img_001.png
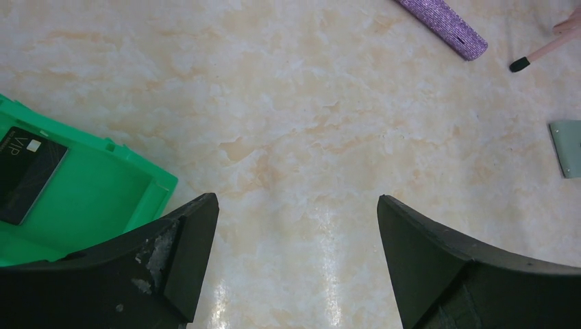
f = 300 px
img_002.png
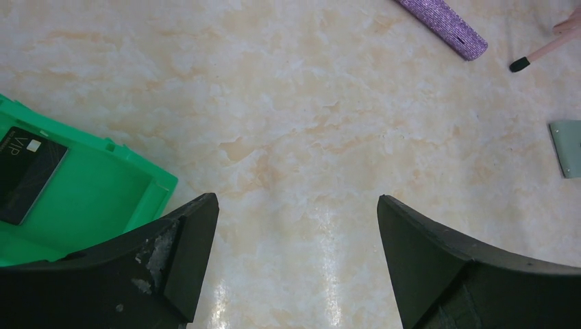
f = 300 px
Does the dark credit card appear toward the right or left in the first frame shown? left
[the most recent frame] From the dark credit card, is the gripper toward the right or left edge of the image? right
